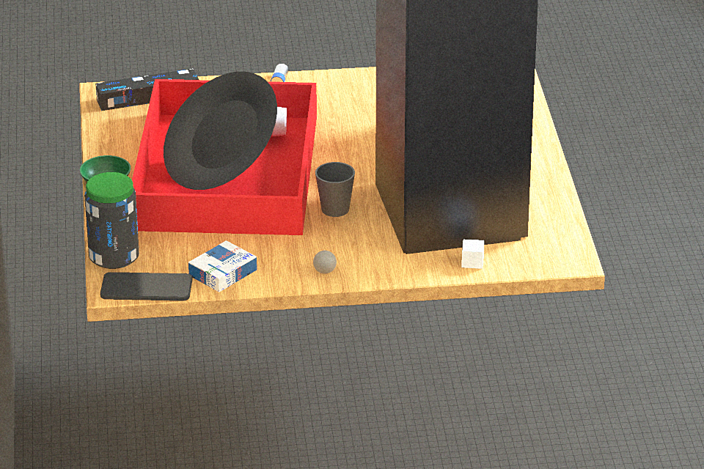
**Question:** narrower than 0.4 feet, the cup located at <335, 187>? True or false?
**Answer:** true

**Question:** is the plate located at <220, 130> thinner than 1 foot across
True or false?
**Answer:** true

**Question:** For the log: distance between the phone located at <146, 286> and the box located at <134, 89>? A rough figure will do.
**Answer:** around 2 feet

**Question:** Compare the phone with the cup located at <335, 187> and say which is bigger.
**Answer:** the phone

